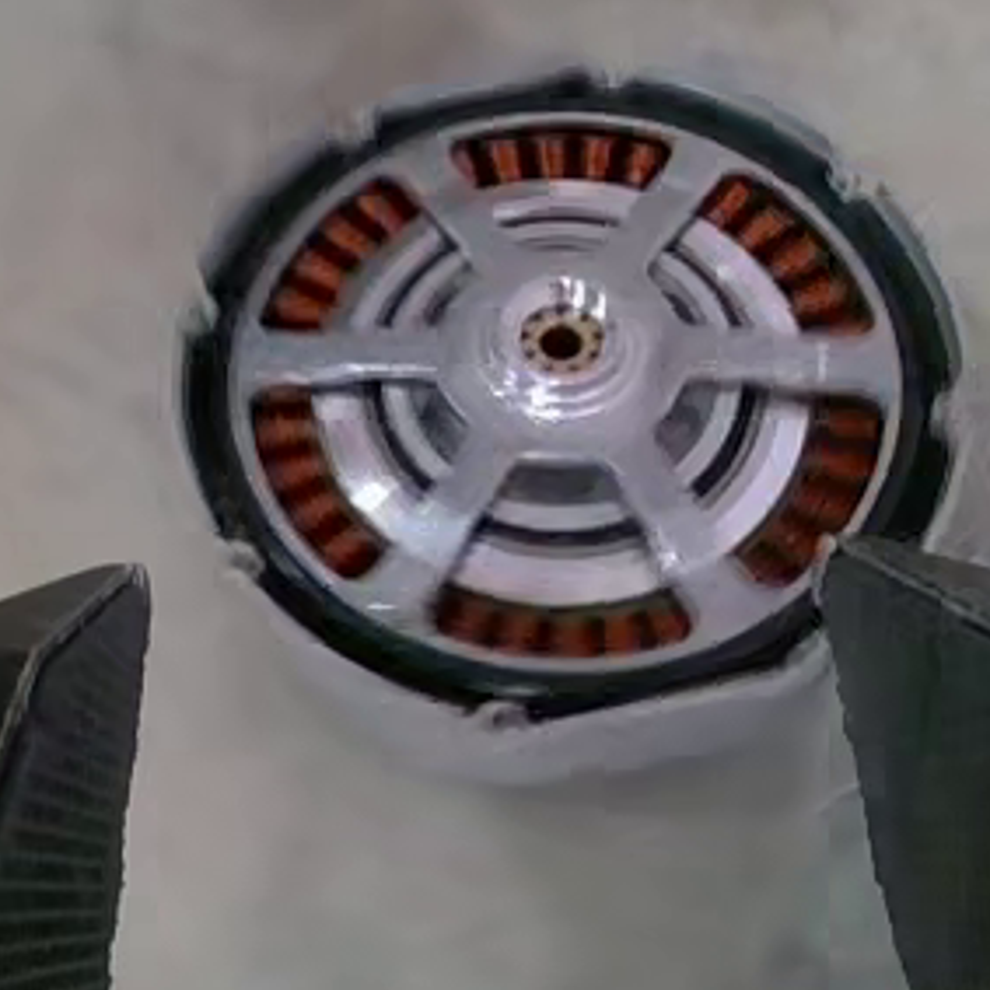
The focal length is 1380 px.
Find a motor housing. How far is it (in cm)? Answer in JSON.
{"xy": [883, 460], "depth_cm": 16.2}
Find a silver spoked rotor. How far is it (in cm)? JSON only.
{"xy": [561, 341], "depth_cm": 17.7}
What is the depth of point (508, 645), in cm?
16.2
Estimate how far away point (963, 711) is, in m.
0.08
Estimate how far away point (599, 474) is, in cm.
16.7
